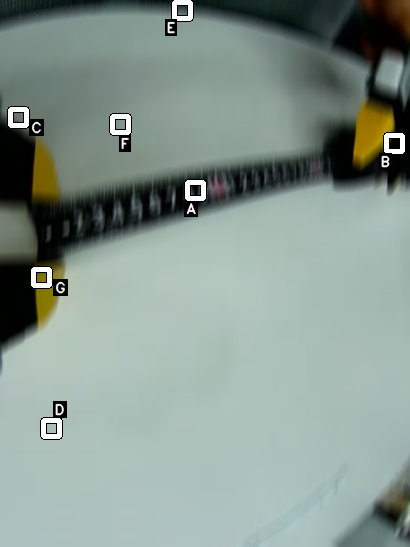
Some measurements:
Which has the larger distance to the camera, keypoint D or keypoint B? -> keypoint B
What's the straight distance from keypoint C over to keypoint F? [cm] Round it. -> about 6 cm
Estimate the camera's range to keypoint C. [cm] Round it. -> about 10 cm
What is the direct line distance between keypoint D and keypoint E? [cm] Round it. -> about 32 cm
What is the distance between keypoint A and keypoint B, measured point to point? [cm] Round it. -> about 17 cm
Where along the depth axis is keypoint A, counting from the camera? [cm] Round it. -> about 14 cm
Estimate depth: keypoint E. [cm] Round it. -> about 14 cm
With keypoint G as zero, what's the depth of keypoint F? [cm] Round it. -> about 4 cm
